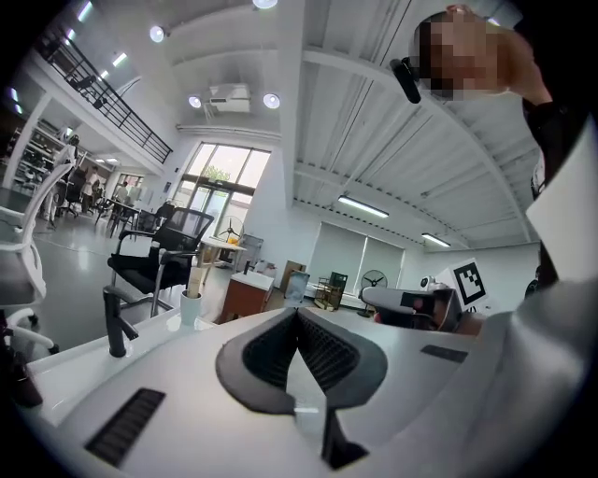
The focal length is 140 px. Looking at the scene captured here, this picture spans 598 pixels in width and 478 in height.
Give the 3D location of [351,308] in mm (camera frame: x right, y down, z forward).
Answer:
(1752, 2204, 4033)

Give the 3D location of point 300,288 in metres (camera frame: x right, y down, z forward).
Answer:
(0.109, 1.309, 3.642)

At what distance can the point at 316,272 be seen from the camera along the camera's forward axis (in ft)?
14.003

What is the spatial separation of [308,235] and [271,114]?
455.8 cm

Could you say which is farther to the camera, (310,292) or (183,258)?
(310,292)

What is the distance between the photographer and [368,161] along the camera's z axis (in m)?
1.947

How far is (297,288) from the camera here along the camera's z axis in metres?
3.631

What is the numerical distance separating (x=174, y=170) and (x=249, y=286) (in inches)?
237.63

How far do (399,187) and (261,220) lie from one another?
144.35 inches

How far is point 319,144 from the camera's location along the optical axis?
194.0cm

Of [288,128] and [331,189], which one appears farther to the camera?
[331,189]

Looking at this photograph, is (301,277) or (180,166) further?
(180,166)

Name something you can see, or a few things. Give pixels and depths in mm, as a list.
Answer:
- cup [192,306]: 409 mm

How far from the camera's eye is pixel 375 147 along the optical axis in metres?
1.510

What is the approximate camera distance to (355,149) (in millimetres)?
1799

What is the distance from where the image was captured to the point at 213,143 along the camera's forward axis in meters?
4.744

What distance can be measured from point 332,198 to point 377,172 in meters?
1.583

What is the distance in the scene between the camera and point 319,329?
0.249 ft
